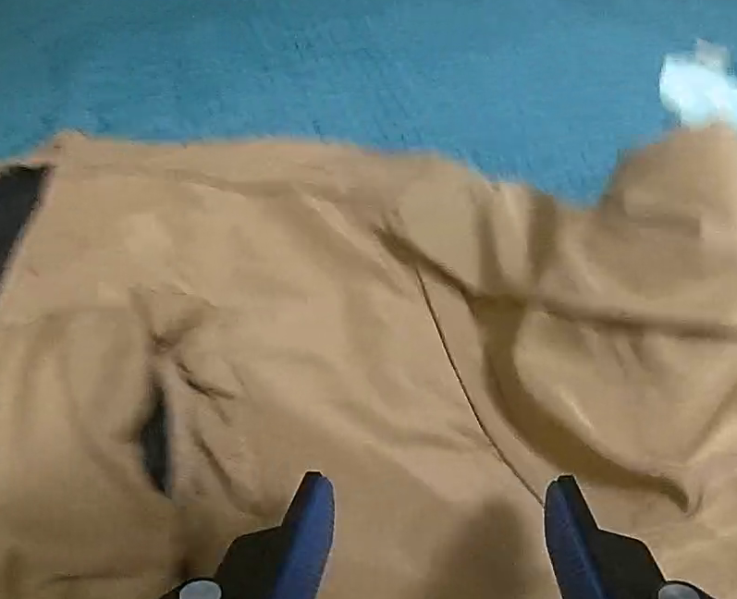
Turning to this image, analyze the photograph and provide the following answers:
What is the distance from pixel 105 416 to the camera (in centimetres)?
14.2

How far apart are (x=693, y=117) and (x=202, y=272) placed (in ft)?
0.914

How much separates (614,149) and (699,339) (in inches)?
5.80

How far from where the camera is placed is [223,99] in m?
0.264

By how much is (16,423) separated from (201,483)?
5.7 cm

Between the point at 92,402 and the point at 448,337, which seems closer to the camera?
the point at 92,402

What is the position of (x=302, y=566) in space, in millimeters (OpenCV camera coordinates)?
(-12, 44, 86)

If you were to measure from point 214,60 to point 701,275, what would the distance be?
0.261 meters

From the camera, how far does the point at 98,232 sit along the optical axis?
0.186 metres

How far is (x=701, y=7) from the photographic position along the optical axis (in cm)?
37.8

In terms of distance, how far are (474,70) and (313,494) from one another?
252 mm

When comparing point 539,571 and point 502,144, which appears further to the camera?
point 502,144

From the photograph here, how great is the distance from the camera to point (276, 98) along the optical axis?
26.3 centimetres

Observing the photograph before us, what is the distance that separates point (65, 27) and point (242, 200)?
0.259m

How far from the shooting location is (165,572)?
0.127m

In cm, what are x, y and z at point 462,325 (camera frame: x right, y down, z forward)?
(2.8, 0.8, 16.7)

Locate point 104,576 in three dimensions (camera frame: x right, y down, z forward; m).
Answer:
(-0.071, 0.069, 0.123)

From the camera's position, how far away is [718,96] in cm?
29.8

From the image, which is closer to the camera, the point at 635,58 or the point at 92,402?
the point at 92,402

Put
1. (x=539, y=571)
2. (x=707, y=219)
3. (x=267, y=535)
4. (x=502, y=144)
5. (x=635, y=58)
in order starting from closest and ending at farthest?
1. (x=267, y=535)
2. (x=539, y=571)
3. (x=707, y=219)
4. (x=502, y=144)
5. (x=635, y=58)

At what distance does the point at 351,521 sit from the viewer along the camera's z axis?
0.443ft

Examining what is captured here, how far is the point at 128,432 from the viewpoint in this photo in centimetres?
14.3

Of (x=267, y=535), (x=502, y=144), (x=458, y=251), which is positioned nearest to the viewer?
(x=267, y=535)
